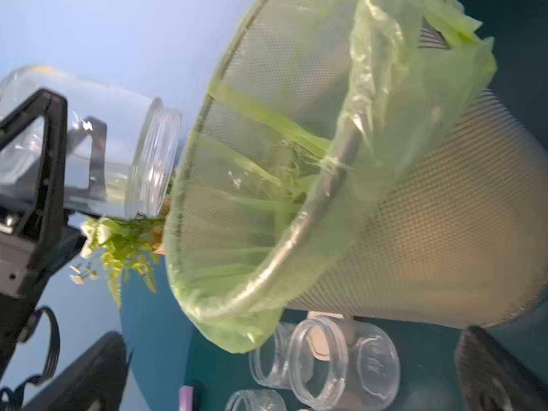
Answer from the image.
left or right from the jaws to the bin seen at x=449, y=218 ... right
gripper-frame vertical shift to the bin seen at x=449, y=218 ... down 3.1 cm
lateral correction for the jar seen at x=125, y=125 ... left
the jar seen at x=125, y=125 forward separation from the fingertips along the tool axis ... 13.2 cm
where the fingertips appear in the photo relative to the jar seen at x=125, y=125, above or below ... below
